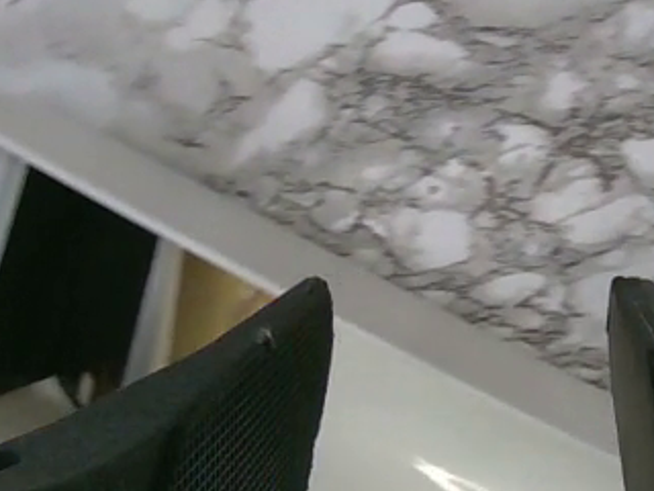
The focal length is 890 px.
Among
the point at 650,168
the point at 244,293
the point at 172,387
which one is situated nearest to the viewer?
the point at 172,387

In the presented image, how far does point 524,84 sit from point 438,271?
0.243 feet

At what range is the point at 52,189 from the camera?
0.314 metres

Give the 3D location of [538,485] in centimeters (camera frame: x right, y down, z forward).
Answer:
(7.6, 8.6, 31.5)

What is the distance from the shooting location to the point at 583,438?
277 millimetres

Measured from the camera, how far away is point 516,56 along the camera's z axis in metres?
0.309

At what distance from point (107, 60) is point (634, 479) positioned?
288 mm

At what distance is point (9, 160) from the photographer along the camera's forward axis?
305mm

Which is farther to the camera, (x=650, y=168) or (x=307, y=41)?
(x=307, y=41)

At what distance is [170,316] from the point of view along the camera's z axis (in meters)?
0.320

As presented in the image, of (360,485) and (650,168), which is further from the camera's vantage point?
(360,485)

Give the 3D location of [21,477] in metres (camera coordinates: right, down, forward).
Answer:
(-0.023, 0.018, 0.076)

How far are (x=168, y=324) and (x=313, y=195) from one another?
6.7cm

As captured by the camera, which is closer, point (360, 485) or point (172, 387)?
point (172, 387)

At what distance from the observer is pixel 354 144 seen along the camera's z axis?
32.9 cm

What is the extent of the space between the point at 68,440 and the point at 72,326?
0.256 m

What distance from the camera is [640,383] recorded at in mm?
113

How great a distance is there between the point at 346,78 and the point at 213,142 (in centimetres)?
5.6

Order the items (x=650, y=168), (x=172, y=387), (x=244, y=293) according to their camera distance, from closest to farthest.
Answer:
1. (x=172, y=387)
2. (x=650, y=168)
3. (x=244, y=293)

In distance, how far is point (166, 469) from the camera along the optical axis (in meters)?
0.082

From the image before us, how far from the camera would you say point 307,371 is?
0.432ft

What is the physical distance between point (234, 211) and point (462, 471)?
12.5 cm

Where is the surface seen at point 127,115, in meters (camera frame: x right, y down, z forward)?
(-0.073, -0.050, 0.357)
